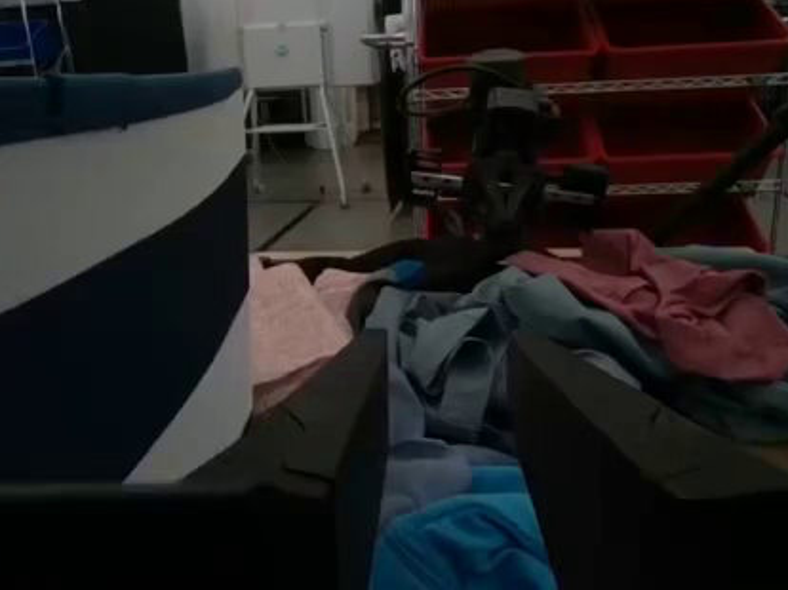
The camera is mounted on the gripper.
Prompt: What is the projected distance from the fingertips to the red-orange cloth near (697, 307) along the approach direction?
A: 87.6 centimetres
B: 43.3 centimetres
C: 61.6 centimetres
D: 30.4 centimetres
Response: D

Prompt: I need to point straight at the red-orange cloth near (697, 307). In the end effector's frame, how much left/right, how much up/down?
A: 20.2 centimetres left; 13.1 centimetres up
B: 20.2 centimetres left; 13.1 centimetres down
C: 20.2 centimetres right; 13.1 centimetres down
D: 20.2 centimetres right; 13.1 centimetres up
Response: C

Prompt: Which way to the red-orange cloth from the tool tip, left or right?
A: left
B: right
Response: B

